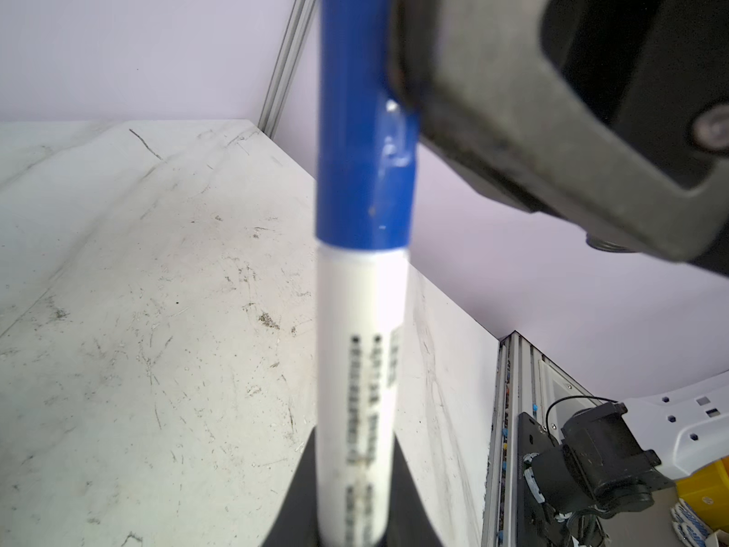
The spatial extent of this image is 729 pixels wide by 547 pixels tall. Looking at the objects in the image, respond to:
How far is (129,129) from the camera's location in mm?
451

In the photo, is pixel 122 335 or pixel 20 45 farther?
pixel 20 45

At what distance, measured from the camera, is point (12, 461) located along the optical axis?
194mm

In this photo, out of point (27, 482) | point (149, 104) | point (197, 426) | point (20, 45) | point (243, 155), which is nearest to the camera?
point (27, 482)

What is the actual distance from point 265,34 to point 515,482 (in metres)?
0.81

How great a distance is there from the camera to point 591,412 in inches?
15.03

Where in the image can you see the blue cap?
(365, 142)

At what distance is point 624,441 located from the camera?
0.34 metres

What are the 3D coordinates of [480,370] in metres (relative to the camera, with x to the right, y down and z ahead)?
(0.197, 0.155, 0.536)

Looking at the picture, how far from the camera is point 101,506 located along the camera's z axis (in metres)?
0.20

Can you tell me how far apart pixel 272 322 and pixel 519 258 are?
497 mm

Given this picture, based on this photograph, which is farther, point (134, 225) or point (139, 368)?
point (134, 225)

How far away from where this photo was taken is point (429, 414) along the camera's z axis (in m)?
0.41

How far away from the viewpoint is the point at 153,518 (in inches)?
8.40

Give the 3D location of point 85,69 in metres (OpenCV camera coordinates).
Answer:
(-0.363, -0.248, 0.383)

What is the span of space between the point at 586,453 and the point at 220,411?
40.2 cm

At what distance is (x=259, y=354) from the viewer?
13.19 inches

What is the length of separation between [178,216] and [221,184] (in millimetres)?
111
